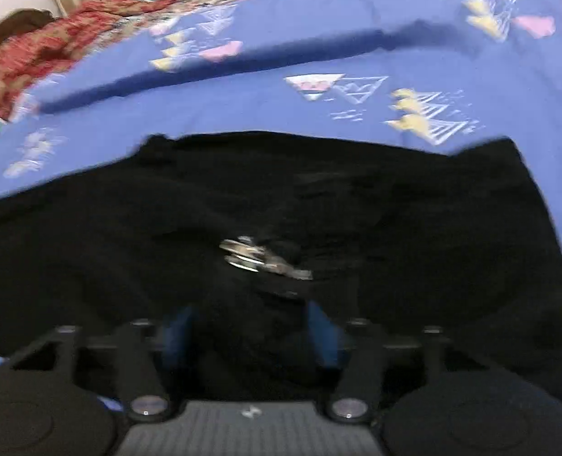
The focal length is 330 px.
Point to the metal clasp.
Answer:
(257, 256)

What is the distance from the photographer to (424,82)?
0.356 meters

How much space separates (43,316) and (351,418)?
0.658 ft

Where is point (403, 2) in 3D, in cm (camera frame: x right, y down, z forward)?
(22.1, -38.4, 46.4)

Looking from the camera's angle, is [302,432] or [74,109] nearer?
[302,432]

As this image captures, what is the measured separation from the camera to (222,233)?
0.193 meters

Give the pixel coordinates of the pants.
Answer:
(393, 217)

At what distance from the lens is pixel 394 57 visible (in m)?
0.438

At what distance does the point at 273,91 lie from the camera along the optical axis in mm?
423

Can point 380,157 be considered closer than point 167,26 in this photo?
Yes

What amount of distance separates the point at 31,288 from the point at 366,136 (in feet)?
1.008

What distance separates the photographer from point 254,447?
0.154 feet

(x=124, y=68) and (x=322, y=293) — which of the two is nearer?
(x=322, y=293)

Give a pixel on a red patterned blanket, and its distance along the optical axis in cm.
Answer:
(43, 44), 78.5 cm

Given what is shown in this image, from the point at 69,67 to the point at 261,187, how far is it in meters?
0.954

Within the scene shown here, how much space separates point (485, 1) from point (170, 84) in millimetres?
604

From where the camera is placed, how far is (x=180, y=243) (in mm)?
200

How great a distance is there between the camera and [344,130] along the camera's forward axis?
0.983 ft

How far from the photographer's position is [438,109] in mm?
299

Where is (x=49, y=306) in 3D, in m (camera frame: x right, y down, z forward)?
(-0.146, 0.051, 0.177)
